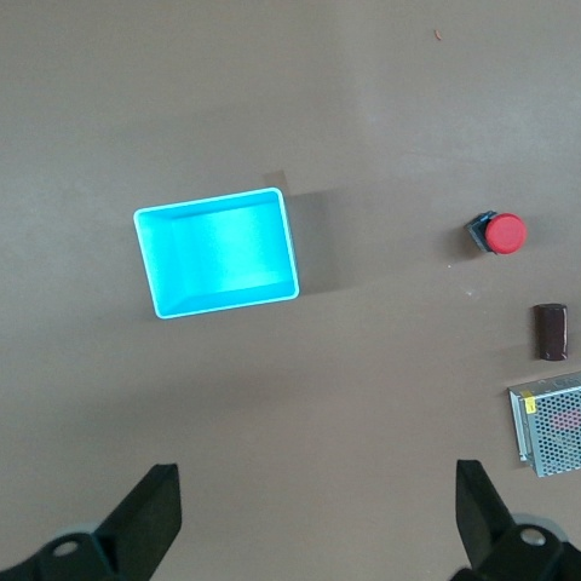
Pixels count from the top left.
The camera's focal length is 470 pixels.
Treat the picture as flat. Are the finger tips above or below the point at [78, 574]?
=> The finger tips appear above the point at [78, 574] in the picture.
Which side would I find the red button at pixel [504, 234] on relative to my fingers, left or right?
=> Looks like right.
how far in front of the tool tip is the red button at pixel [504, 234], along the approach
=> The red button at pixel [504, 234]: 28.9 cm.
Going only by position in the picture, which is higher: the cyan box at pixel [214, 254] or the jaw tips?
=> The cyan box at pixel [214, 254] is higher in the picture.
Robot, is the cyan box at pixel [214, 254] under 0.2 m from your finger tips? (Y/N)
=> N
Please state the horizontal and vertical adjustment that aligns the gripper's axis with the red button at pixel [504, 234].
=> Move 15.6 cm right and 9.6 cm up.
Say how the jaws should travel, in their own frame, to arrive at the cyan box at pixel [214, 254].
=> Move the gripper 14.0 cm left, 7.6 cm up and 36.5 cm forward.
